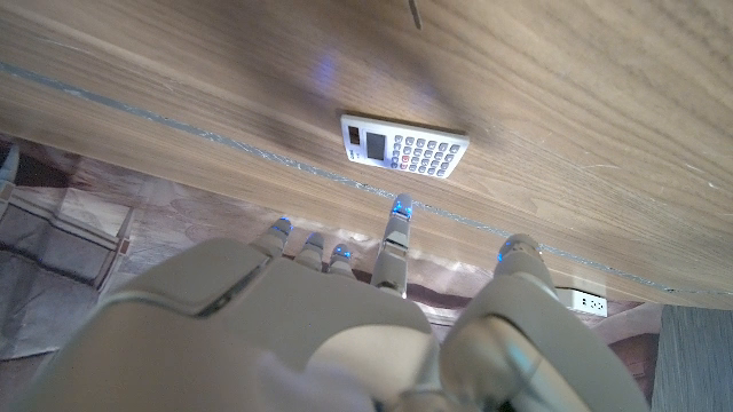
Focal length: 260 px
I'd like to know the distance between pixel column 72, row 187 and pixel column 551, row 64. (in centimeters) A rough figure will do.
62 centimeters.
I'd like to know the distance between pixel column 485, row 62 and pixel column 201, row 66. (in centimeters) A rough figure will do.
16 centimeters.
I'd like to know the distance between pixel column 371, row 201 and pixel column 440, row 160. (in centimeters) A rough figure will do.
15 centimeters.
What's the range from the camera to pixel column 440, row 160 in centimeters? A rough figure will do.
19 centimeters.
how far behind pixel column 485, row 62, depth-wise, is pixel column 201, row 66 in centimeters? A rough figure will do.
4 centimeters.
Is pixel column 551, row 64 or is pixel column 371, row 201 the farther one from the camera?
Pixel column 371, row 201.
